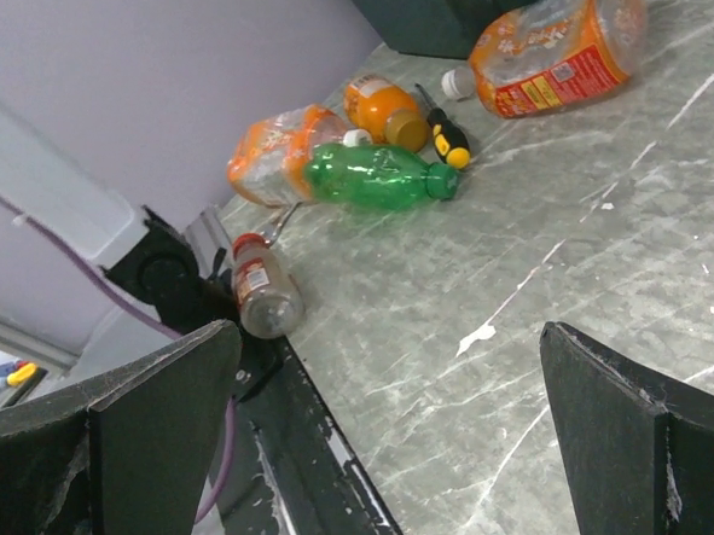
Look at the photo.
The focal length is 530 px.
1. Should the TCP slide left or right to align with the yellow-and-black screwdriver?
right
2. What's the range from the camera to the orange bottle at (381, 106)? Use centimetres.
54.6
3. what sideways move puts the gripper in line with the orange bottle at (381, 106)? Use centimetres.
2.7 to the left
4. fingertips to the yellow-and-black screwdriver, forward component along the tool axis only? Use centimetres.
32.6
